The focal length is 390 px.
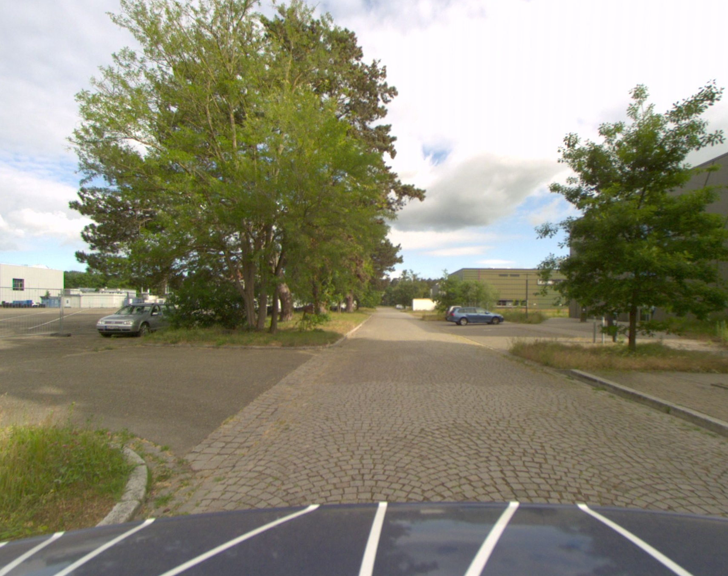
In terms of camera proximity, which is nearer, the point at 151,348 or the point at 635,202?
the point at 635,202

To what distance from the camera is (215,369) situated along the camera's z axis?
32.2 feet

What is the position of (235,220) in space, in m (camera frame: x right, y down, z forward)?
(-4.16, -2.20, 13.15)

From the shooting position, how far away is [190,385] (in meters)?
7.84

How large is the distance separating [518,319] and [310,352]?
1000 inches

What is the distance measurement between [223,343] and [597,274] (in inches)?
488

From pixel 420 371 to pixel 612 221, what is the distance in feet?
19.4

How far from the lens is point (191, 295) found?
50.1 ft

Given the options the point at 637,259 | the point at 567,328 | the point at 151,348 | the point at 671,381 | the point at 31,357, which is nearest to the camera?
the point at 671,381

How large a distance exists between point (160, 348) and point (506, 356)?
1203 centimetres

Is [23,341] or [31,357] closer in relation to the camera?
[31,357]

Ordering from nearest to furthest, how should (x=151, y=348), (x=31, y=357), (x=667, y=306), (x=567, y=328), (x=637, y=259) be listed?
1. (x=637, y=259)
2. (x=667, y=306)
3. (x=31, y=357)
4. (x=151, y=348)
5. (x=567, y=328)

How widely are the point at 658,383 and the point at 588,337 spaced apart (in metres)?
12.6

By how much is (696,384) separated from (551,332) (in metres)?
15.4

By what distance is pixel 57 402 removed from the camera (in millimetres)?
6691

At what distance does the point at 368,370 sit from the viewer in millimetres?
9649

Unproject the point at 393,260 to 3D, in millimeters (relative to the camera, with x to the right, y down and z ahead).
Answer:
(3844, -3324, 47930)

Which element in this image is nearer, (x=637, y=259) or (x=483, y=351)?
(x=637, y=259)

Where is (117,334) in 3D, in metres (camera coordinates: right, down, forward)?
(-9.93, 1.92, 16.24)

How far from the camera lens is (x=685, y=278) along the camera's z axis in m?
8.46

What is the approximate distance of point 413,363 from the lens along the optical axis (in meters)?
10.7

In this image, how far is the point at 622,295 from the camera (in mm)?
9346

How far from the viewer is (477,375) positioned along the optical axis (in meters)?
8.97
